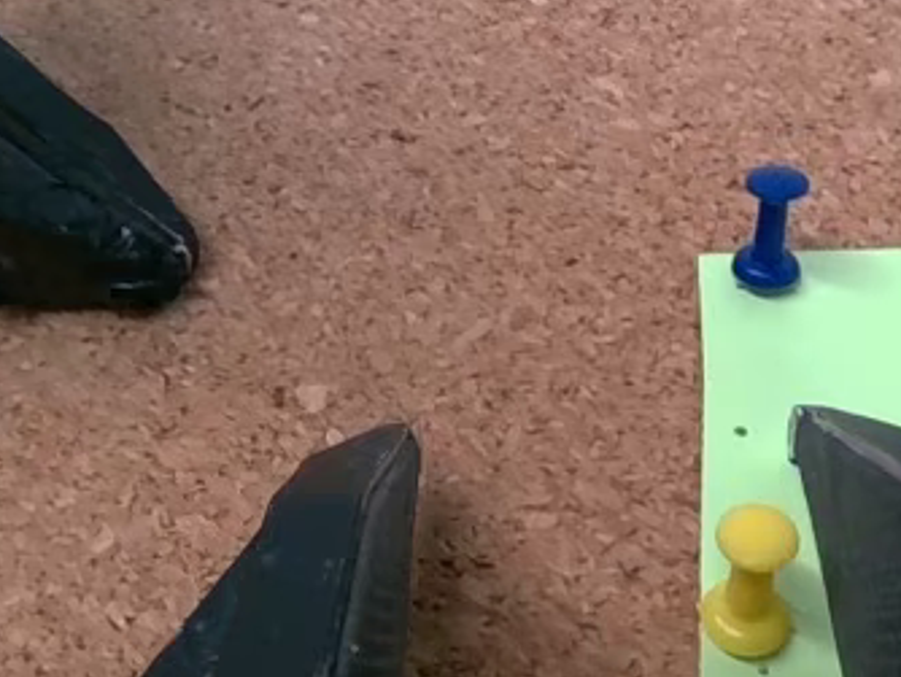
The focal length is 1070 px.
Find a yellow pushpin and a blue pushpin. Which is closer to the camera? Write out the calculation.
Yellow pushpin: at (751, 578), depth ~ 9.0 cm
Blue pushpin: at (767, 222), depth ~ 11.6 cm
Compare the depths: 9.0 < 11.6
Answer: yellow pushpin
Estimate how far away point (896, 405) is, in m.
0.110
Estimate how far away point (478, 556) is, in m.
0.106
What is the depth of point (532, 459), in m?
0.112
